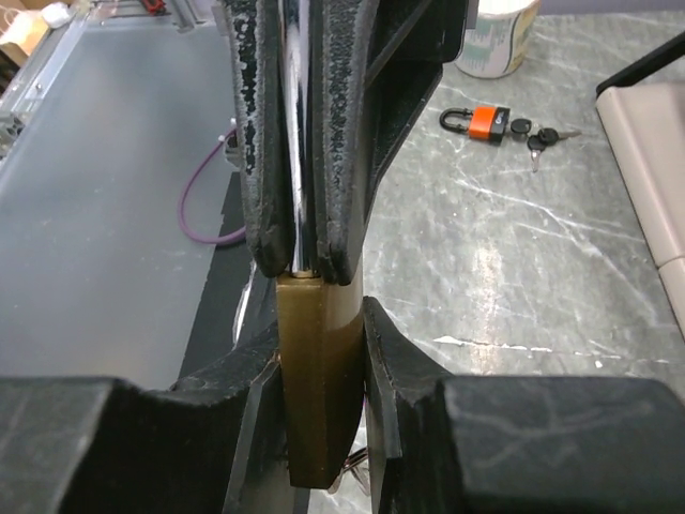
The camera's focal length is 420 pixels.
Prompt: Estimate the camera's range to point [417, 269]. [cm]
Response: approximately 46.1 cm

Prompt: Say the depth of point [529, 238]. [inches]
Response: approximately 18.1 in

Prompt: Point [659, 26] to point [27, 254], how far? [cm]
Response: approximately 90.7 cm

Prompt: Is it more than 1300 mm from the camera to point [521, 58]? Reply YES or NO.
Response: NO

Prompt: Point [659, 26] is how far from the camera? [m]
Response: approximately 0.576 m

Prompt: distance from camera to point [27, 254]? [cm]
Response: approximately 54.3 cm

